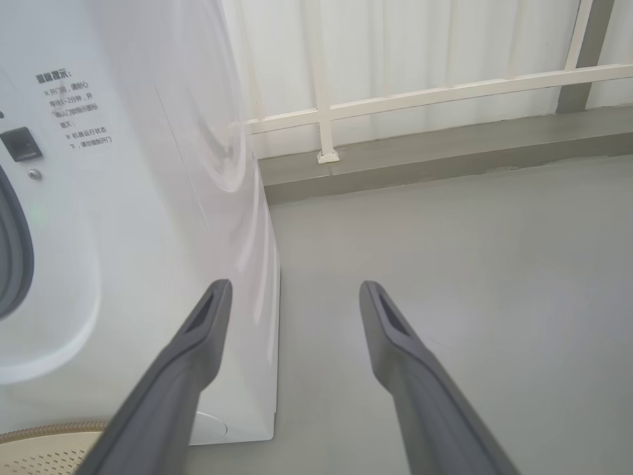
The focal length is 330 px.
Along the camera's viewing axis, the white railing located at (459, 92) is 95.3 cm out.
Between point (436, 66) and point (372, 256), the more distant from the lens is point (436, 66).
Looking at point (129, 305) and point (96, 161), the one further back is point (129, 305).
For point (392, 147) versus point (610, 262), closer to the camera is point (610, 262).
